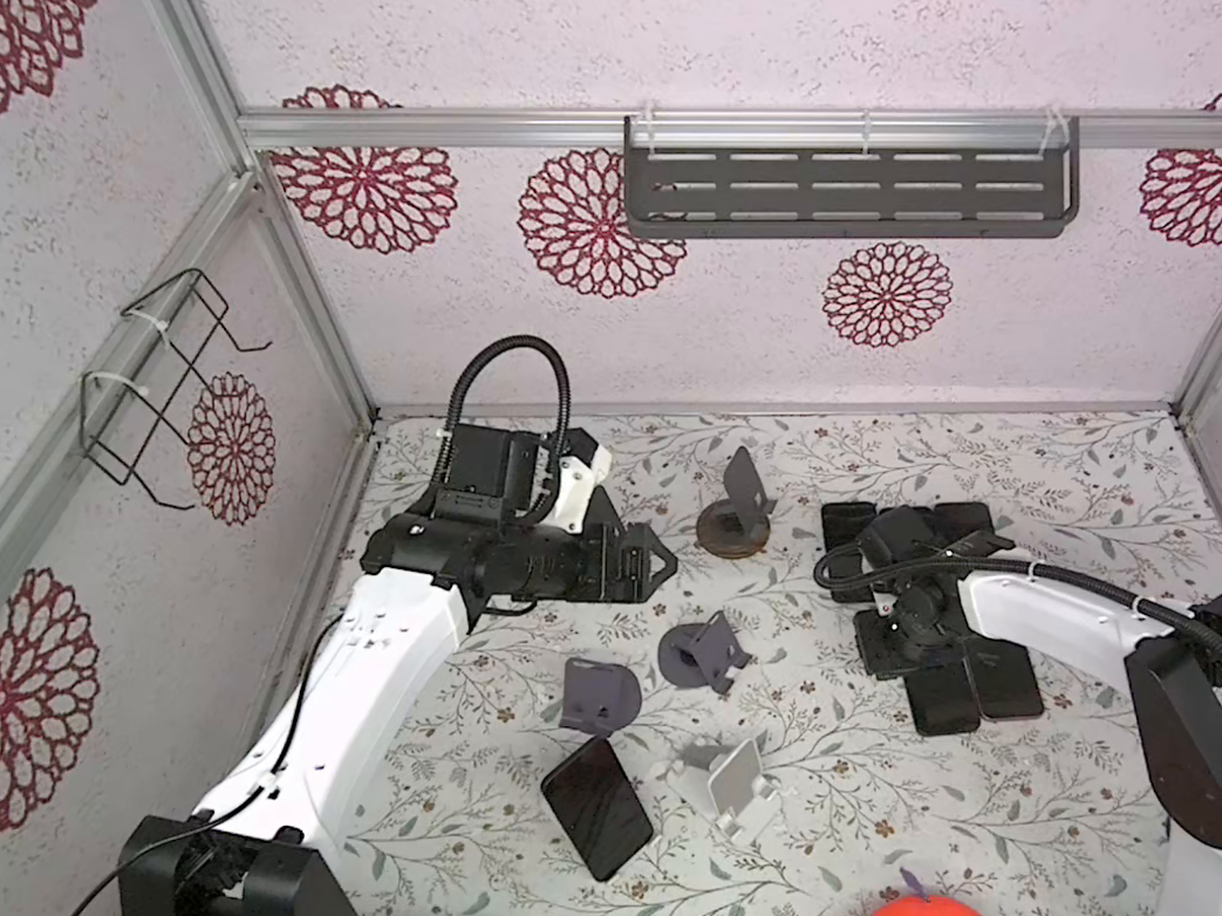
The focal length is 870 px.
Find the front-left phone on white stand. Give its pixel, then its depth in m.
(595, 805), 1.041 m
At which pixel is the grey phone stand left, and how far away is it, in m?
(601, 699), 0.906 m
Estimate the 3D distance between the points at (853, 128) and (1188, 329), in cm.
57.2
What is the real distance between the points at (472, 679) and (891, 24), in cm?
82.4
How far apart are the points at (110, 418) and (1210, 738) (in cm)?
85.6
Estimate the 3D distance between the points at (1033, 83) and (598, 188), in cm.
49.4
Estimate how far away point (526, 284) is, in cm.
112.1
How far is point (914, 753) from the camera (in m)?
0.92
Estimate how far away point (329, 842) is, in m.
0.44
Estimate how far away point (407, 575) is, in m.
0.55
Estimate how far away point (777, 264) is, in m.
1.11
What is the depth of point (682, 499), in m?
1.15
